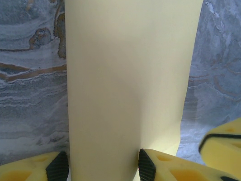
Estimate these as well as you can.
end effector tip to the tall strip at (123, 74) distance ... 4.6 cm
